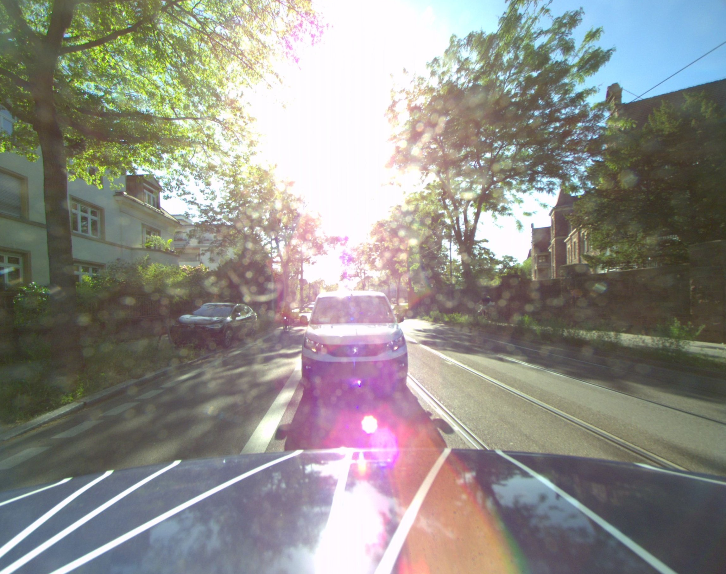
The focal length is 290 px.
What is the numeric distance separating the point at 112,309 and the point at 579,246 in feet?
175

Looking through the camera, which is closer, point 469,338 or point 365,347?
point 365,347

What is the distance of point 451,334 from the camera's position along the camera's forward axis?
44.8ft

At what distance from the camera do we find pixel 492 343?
11.0m

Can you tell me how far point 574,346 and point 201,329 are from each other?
1161 centimetres

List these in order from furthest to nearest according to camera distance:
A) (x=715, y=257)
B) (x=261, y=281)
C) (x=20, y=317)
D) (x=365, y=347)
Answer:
(x=261, y=281)
(x=715, y=257)
(x=20, y=317)
(x=365, y=347)

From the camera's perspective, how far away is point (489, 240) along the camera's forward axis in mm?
43820

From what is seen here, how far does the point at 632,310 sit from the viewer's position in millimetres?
10600

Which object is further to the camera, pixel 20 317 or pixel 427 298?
pixel 427 298

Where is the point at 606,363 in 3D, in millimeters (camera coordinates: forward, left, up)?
(7478, -6142, -1946)

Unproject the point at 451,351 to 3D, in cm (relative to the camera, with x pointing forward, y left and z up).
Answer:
(944, -286, -212)

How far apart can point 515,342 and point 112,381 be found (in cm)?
1224

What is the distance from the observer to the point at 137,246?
18674 millimetres

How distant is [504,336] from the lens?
12024 mm

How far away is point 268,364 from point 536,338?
940 cm

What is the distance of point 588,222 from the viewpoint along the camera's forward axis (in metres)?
16.2

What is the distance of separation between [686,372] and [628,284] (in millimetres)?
5855

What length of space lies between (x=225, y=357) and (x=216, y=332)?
945mm

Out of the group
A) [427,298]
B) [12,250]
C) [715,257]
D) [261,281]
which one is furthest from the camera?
[427,298]

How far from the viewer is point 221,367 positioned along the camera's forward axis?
7.52 m

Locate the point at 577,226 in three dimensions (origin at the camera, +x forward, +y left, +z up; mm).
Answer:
(16313, -11496, 3228)

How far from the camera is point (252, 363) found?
26.4 ft

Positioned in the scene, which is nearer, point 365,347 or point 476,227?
point 365,347
